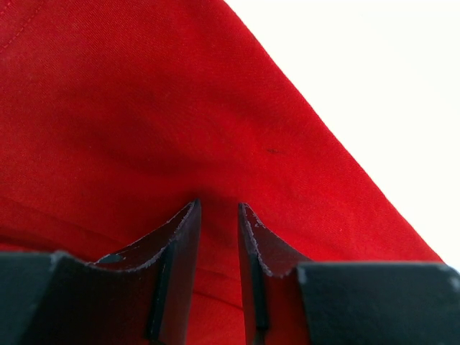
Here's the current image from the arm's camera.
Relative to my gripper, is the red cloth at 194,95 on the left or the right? Left.
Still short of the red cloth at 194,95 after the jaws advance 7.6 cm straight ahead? No.
